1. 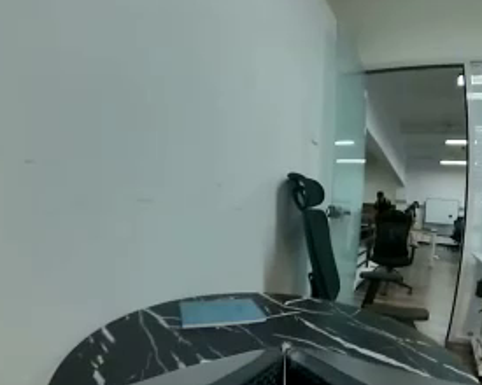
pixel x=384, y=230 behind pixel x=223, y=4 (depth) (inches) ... 96
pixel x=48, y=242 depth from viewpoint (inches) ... 20
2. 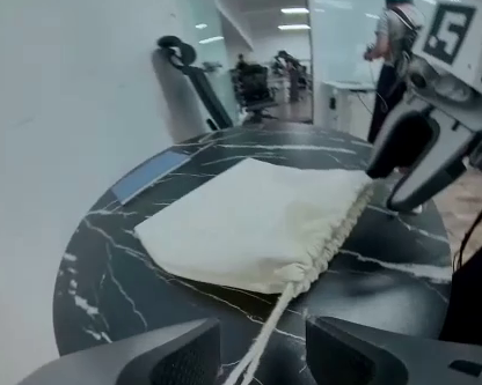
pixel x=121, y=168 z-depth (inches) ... 23
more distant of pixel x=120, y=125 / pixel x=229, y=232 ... pixel x=120, y=125
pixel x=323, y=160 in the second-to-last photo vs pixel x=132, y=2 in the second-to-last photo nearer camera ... pixel x=132, y=2 in the second-to-last photo
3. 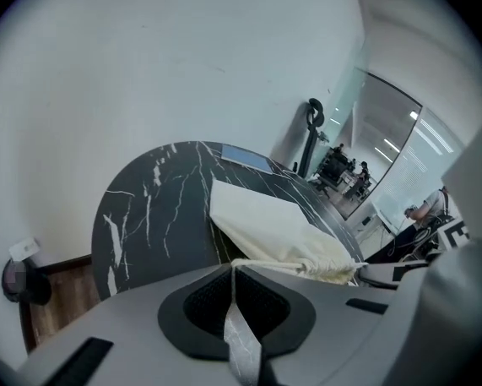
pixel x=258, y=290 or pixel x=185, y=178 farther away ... pixel x=185, y=178
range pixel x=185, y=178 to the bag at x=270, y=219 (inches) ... 9
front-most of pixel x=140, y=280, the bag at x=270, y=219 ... pixel x=140, y=280
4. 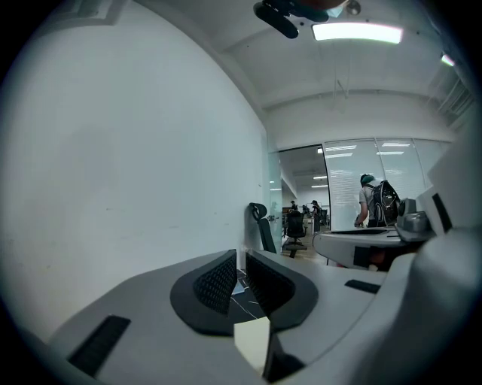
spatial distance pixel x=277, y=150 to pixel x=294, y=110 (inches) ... 44
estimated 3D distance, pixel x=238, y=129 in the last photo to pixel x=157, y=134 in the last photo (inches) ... 32
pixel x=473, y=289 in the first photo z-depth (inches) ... 54
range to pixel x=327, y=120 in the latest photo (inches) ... 69
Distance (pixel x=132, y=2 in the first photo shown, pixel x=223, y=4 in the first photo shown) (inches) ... 16
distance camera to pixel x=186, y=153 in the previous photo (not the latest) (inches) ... 15
